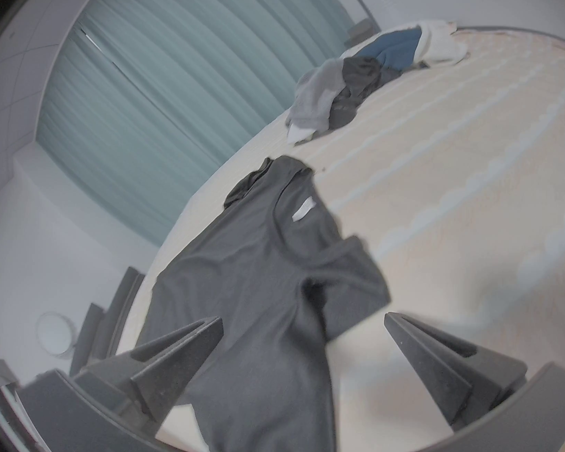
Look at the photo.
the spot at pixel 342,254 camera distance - 136 millimetres
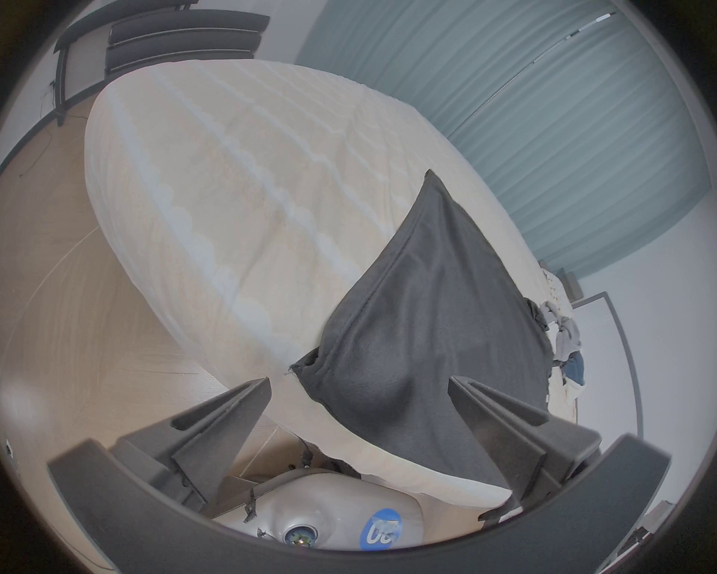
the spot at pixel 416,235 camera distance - 214 millimetres
